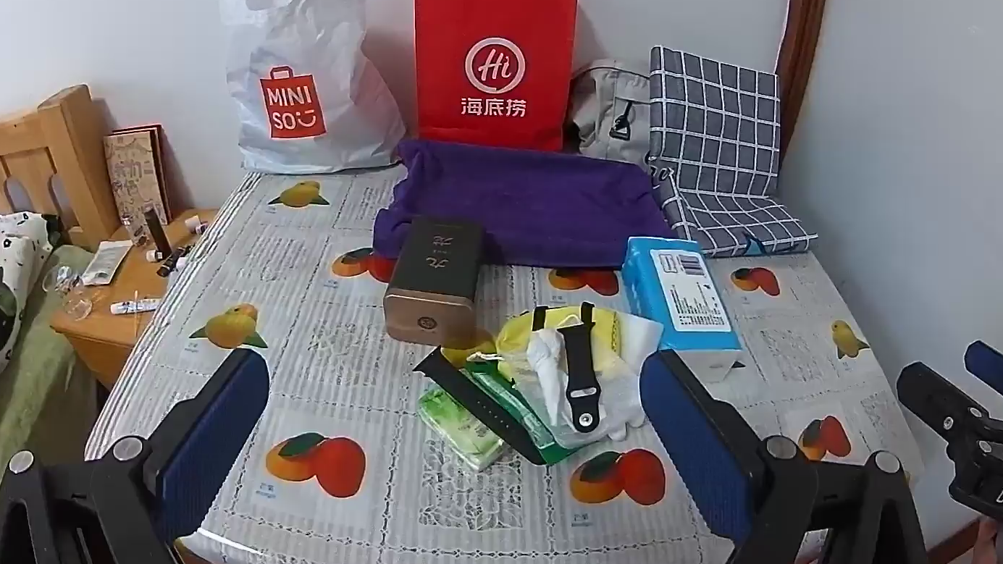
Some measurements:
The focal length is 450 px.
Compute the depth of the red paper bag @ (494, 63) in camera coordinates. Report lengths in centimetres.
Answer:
60.4 centimetres
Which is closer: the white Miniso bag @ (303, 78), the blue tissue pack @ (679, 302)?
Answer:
the blue tissue pack
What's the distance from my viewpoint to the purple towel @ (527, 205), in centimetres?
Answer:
60.0 centimetres
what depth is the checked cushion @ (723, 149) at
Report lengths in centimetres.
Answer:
59.8 centimetres
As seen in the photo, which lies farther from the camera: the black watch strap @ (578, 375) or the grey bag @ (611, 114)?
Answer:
the grey bag
